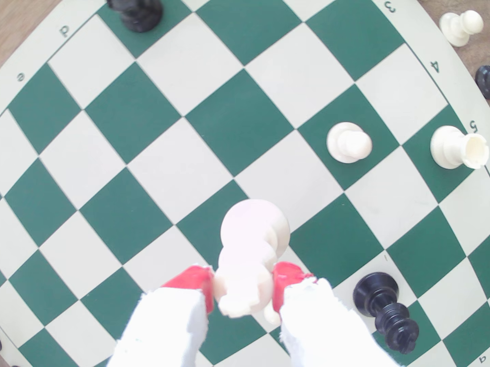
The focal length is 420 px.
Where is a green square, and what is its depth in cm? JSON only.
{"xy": [237, 120], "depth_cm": 19.5}
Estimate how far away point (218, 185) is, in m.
0.201
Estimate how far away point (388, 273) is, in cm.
20.2
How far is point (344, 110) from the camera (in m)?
0.191
